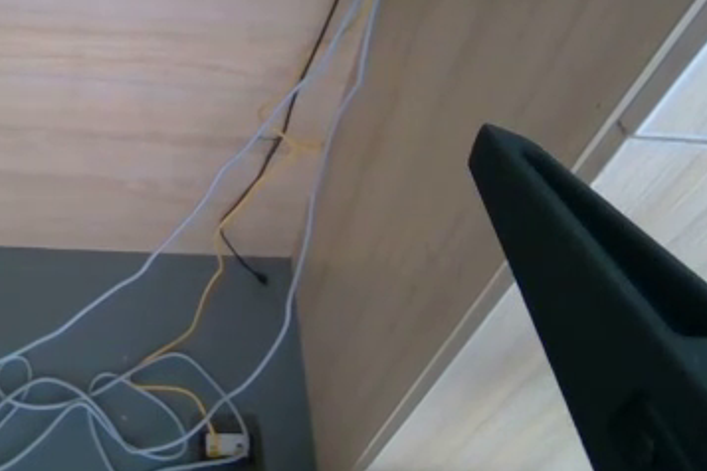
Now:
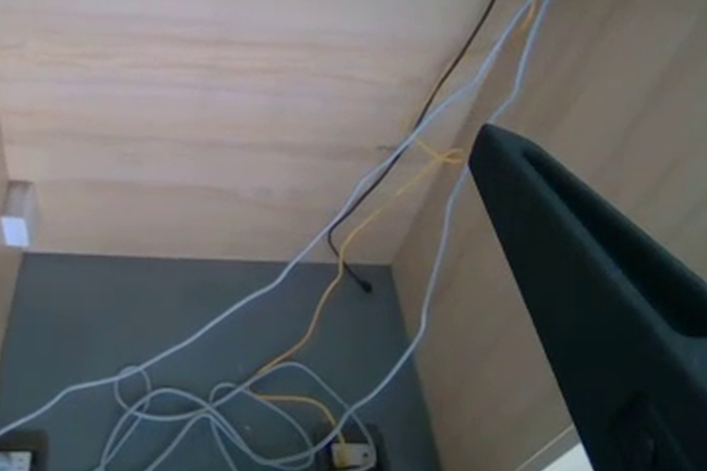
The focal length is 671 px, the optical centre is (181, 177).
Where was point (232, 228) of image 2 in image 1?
[126, 219]
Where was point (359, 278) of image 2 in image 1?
[254, 270]
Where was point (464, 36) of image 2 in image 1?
[319, 26]
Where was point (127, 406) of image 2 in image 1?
[4, 395]
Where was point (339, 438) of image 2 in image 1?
[209, 427]
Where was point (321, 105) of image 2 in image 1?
[190, 95]
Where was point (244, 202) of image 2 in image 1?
[132, 193]
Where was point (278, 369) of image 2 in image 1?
[162, 359]
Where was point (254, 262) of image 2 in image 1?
[144, 253]
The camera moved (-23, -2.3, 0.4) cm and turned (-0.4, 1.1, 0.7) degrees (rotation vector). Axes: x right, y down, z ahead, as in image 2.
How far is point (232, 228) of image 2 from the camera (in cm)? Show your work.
In image 1: (126, 219)
Lens distortion: small
With the camera's turn undone = (126, 219) rotated by (0.4, -1.1, -0.7) degrees = (114, 215)
Shift in x = 114 - 232 = -118 px
Pixels from centre = 114 - 181 = -67 px
Depth = (focal length · move right - pixels from centre · move ahead) / shift = (671 · (-23) - (-67) · 0.4) / (-118) = (-15433 - (-26.8)) / (-118) = -15406.2 / (-118) = 130.6 cm
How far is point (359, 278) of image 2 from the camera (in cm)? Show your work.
In image 1: (254, 270)
Lens distortion: small
With the camera's turn undone = (254, 270) rotated by (0.4, -1.1, -0.7) degrees = (242, 264)
Shift in x = 242 - 359 = -117 px
Pixels from centre = 242 - 181 = 61 px
Depth = (focal length · move right - pixels from centre · move ahead) / shift = (671 · (-23) - 61 · 0.4) / (-117) = (-15433 - 24.4) / (-117) = -15457.4 / (-117) = 132.1 cm
